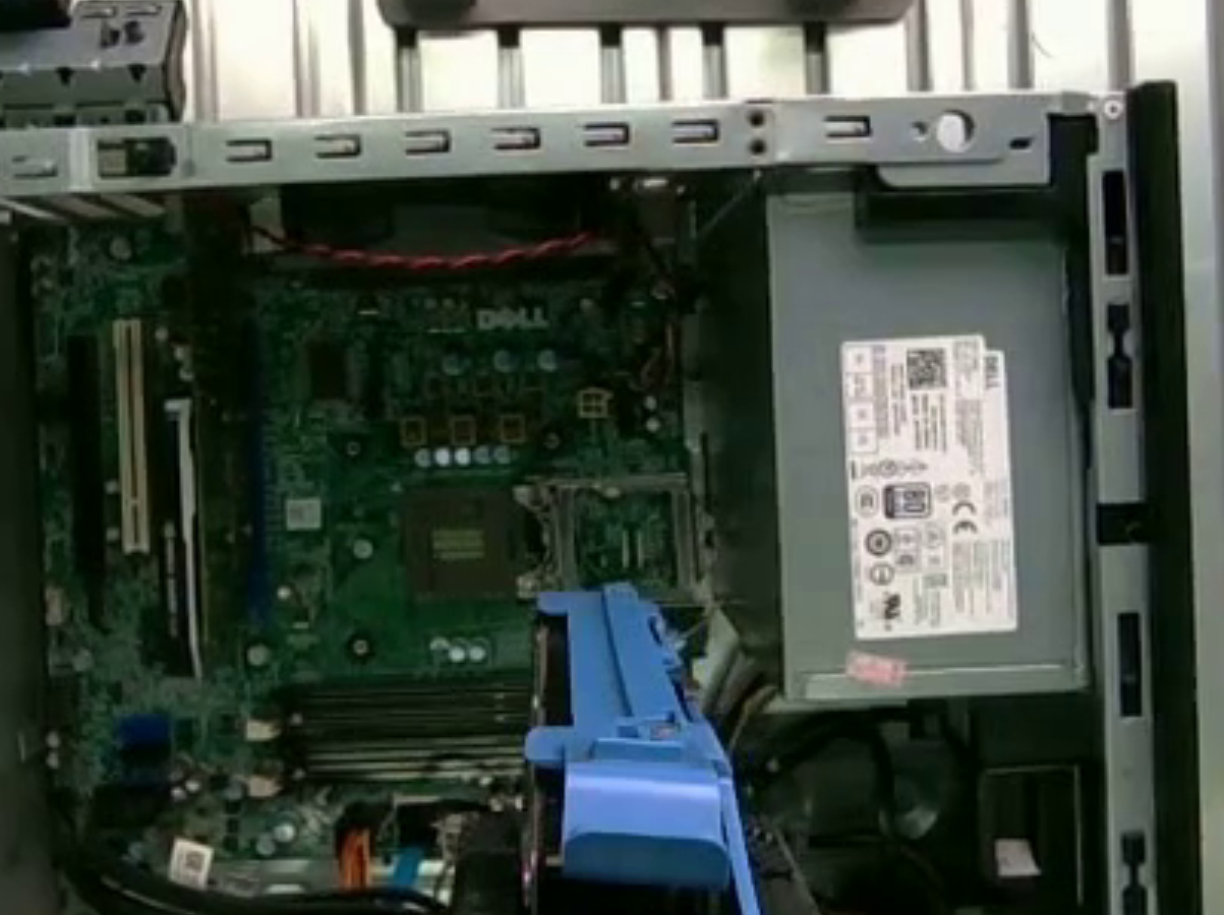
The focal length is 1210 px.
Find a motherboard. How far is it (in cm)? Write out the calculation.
Position in the image: (318, 471)
Opposite edges: (43, 559), (698, 533)
Span in the image = sqrt((698 - 43)**2 + (559 - 533)**2) = 656 px
Actual span ~ 24.5 cm
Depth = focal length * actual span / span in the image = 1210 * 24.5 / 656 = 45.2 cm
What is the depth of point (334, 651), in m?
0.454
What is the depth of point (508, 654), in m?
0.454
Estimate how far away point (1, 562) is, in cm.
41.8
